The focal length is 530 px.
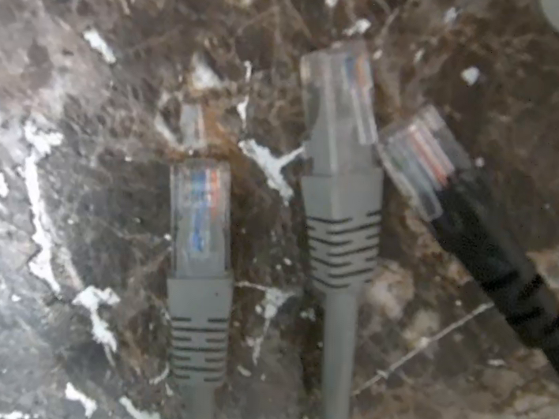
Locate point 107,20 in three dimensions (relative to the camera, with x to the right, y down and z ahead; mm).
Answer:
(-33, -34, 97)

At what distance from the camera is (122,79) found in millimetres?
100

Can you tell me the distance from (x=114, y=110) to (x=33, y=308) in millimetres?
45

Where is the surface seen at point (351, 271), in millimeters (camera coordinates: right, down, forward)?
(12, 11, 106)

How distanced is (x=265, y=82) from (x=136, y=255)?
43 millimetres

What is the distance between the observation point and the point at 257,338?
120 mm

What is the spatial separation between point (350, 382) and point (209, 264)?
38mm

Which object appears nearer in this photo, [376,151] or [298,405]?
[376,151]

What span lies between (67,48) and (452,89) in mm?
76

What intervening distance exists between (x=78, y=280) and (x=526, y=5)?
4.03 inches

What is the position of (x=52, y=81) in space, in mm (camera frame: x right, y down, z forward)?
(-45, -24, 98)

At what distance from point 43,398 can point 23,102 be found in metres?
0.063

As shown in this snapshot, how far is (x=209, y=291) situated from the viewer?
0.105 metres

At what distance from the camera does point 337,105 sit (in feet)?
0.325

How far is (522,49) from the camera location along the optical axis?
11.5cm

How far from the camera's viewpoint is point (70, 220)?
10.5 centimetres

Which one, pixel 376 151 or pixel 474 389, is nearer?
pixel 376 151

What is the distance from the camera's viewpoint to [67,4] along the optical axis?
95 millimetres

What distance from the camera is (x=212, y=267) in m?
0.104

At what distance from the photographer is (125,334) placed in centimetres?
11.4

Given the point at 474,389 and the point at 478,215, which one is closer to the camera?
the point at 478,215
